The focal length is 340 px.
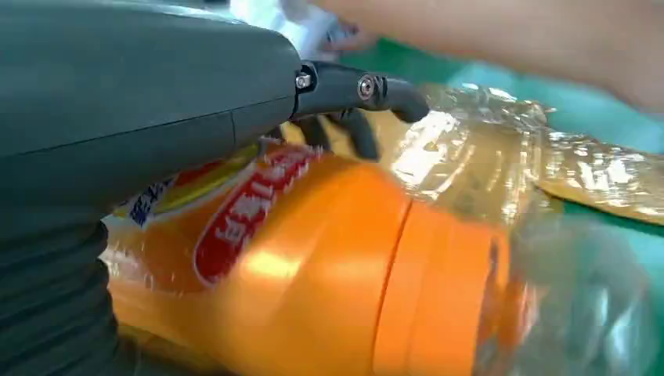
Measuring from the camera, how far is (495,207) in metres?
0.260

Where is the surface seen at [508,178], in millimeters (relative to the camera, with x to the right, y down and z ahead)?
(144, -9, 282)

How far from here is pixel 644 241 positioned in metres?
0.228

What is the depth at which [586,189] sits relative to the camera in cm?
26.8

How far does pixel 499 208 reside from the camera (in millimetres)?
259

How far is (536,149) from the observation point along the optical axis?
1.009 ft

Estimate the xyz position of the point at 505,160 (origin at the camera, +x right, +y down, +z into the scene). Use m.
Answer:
(0.151, -0.027, 0.300)

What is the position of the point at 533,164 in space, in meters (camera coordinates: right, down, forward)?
(0.172, -0.023, 0.293)

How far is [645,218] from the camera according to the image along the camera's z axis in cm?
24.4

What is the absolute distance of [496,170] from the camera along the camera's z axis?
291 mm

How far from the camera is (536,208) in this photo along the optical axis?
0.845ft

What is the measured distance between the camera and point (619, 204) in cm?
25.6
